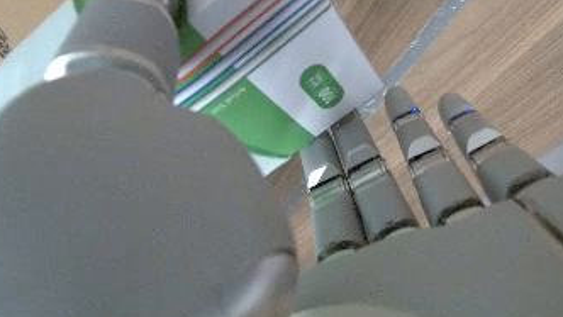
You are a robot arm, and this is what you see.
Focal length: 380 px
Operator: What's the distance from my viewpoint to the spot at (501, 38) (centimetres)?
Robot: Approximately 30.7 cm
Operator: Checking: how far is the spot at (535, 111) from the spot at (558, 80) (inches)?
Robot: Approximately 1.7 in
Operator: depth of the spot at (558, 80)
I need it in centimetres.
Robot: Approximately 34.3 cm
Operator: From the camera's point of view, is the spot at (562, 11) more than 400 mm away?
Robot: No
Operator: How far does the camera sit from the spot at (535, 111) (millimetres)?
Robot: Approximately 379 mm
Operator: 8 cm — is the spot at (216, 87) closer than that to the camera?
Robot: No
